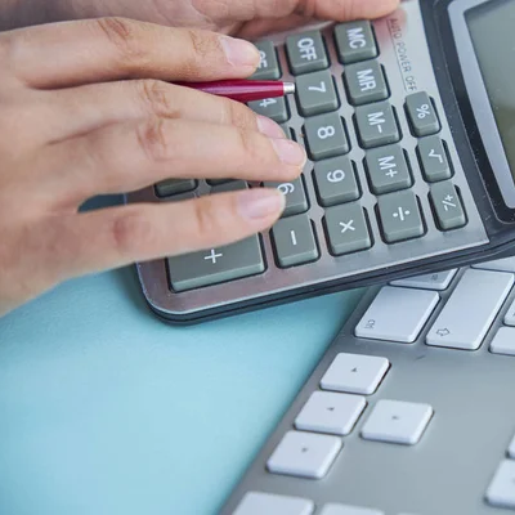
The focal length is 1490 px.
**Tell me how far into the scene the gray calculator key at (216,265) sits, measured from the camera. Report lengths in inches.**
That's 15.7 in.

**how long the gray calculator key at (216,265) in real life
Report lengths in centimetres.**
It measures roughly 2.5 cm.

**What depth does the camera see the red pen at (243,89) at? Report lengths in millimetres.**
The camera is 427 mm from the red pen at (243,89).

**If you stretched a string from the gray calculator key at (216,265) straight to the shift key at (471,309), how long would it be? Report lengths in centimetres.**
approx 6.9 cm

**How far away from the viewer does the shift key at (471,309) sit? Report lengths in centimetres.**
It's roughly 39.6 cm from the lens.

